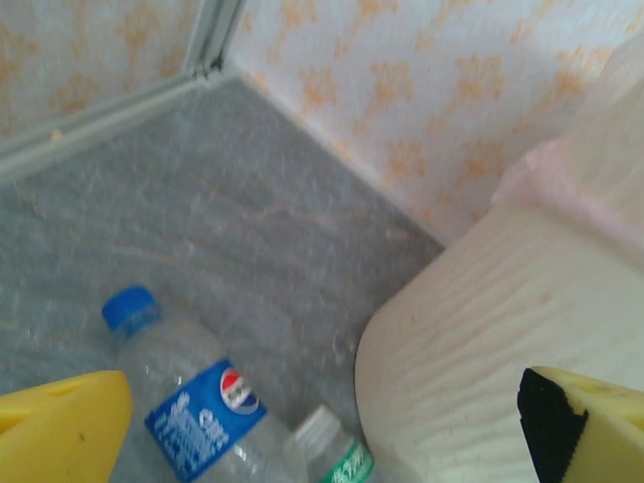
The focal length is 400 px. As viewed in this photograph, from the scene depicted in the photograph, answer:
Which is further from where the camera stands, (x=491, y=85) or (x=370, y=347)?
(x=491, y=85)

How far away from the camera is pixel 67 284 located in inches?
10.38

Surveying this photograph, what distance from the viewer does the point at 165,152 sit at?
36.8 centimetres

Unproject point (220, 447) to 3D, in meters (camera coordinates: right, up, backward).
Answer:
(-0.049, -0.105, -0.202)

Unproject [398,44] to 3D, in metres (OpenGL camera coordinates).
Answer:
(0.091, 0.219, -0.437)

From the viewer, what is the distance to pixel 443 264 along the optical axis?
0.921ft

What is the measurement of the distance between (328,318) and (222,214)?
134mm

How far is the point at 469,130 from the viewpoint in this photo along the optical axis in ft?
1.497

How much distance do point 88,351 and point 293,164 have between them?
0.282 meters

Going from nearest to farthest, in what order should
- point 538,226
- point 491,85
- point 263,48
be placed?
point 538,226, point 491,85, point 263,48

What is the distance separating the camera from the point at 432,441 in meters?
0.246

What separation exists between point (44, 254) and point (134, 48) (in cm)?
25.8

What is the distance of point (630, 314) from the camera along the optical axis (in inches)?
6.03

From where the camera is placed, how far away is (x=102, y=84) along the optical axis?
40.7 cm

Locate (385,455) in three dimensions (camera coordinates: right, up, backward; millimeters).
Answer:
(50, -155, -286)

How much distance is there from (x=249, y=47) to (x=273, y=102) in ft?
0.259

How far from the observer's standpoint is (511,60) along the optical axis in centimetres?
40.1

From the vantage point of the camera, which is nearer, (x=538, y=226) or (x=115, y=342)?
(x=538, y=226)

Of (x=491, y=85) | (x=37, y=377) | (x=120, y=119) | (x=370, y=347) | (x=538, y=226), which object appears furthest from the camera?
(x=491, y=85)

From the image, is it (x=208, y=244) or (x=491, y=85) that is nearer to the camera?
(x=208, y=244)

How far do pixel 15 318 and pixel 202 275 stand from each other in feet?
0.401

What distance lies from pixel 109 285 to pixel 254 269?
114 millimetres

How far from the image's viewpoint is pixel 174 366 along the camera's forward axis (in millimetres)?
215
